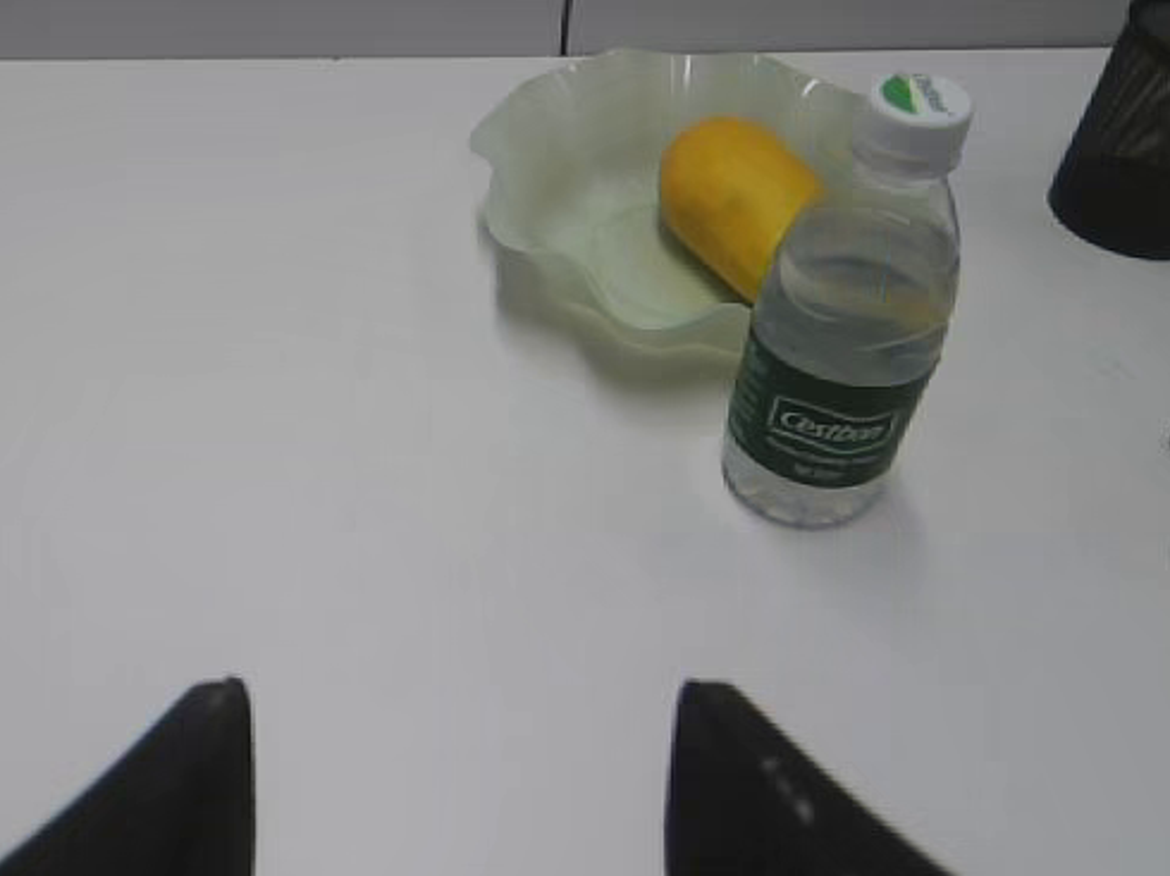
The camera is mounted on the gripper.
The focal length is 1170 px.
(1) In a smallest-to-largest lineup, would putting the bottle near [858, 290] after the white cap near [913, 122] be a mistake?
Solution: no
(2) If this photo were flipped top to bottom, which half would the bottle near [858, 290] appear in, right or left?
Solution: right
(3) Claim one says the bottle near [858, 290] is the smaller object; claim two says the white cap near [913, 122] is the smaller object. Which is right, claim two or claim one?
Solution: claim two
